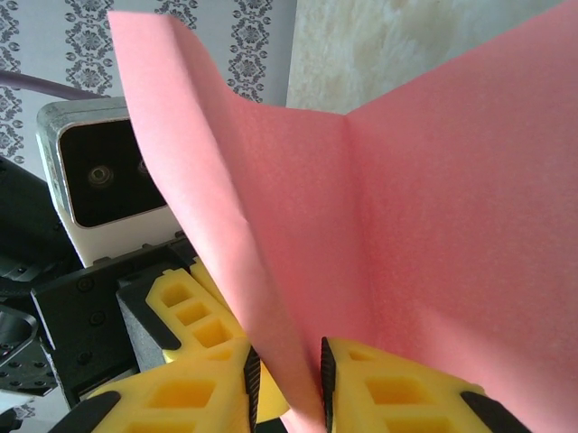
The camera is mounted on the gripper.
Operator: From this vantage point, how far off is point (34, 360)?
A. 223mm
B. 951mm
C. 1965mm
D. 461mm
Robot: A.
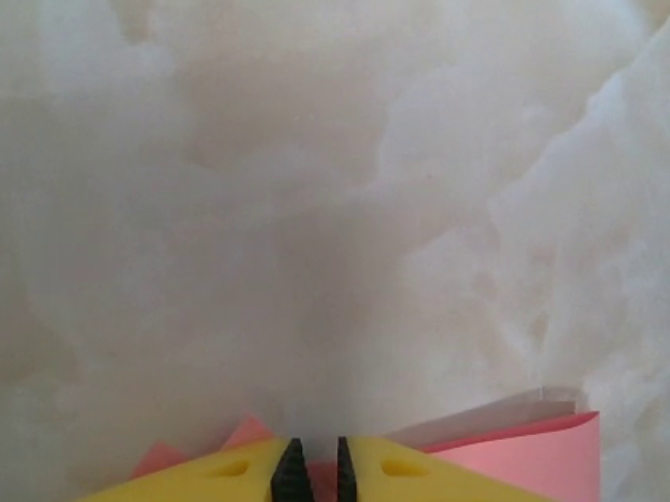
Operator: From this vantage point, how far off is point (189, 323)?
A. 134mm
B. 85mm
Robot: B.
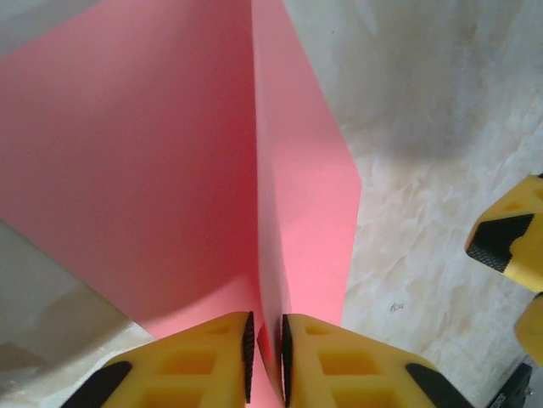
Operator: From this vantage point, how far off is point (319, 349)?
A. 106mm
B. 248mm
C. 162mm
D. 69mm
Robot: D.
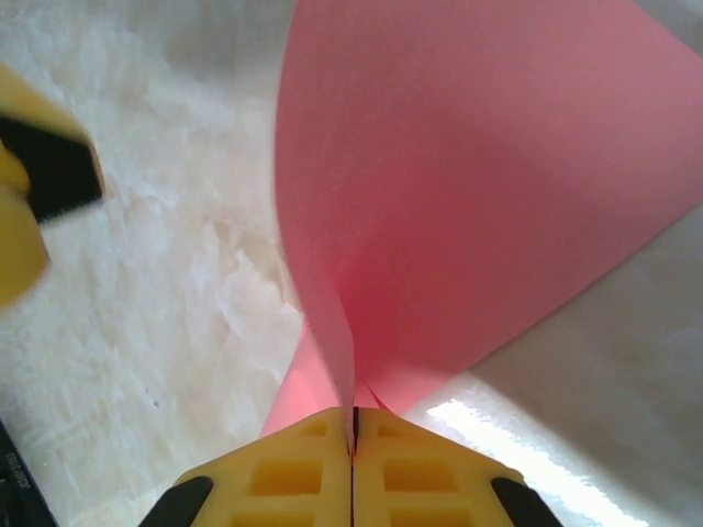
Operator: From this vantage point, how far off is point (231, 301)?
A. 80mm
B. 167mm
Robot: B.
